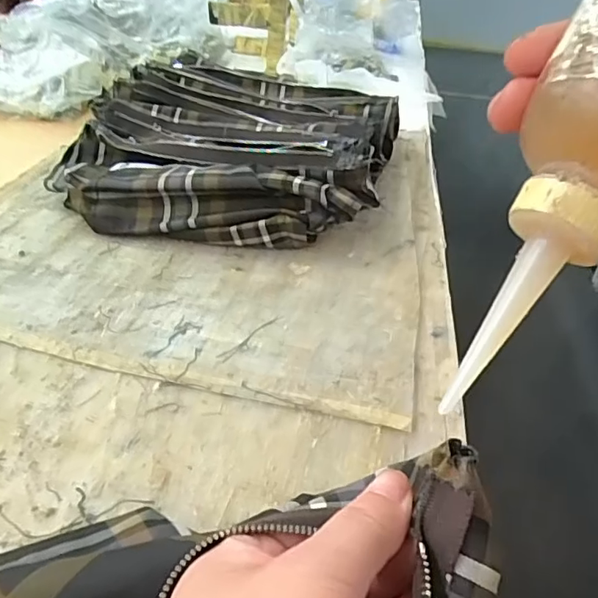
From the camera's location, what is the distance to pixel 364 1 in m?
1.190

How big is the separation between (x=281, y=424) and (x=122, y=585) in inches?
6.53

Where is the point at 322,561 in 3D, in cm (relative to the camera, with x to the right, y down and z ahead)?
(0.6, 6.6, 13.5)

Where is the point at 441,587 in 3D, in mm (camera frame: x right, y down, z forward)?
(42, 86, 160)

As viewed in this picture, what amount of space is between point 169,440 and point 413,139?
0.611 meters

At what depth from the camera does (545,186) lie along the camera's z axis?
0.156 metres

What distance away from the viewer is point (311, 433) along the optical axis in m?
0.337

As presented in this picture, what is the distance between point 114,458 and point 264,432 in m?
0.090

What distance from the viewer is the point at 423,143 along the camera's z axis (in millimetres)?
790

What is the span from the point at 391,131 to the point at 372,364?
0.400 m

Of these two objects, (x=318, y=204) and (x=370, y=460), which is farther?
(x=318, y=204)

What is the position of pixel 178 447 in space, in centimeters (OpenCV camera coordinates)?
(-7.3, 9.0, 32.8)

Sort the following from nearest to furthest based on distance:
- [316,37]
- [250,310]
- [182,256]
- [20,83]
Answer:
[250,310] < [182,256] < [20,83] < [316,37]

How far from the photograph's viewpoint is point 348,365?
386 millimetres

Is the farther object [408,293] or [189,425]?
[408,293]

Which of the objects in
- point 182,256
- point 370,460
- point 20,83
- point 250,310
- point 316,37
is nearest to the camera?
point 370,460

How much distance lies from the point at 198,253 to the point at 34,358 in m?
0.177

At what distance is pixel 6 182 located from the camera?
604 mm

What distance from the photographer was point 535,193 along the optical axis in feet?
0.518

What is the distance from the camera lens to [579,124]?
0.493 feet

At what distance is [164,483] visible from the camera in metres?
0.305

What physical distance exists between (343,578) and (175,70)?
704mm
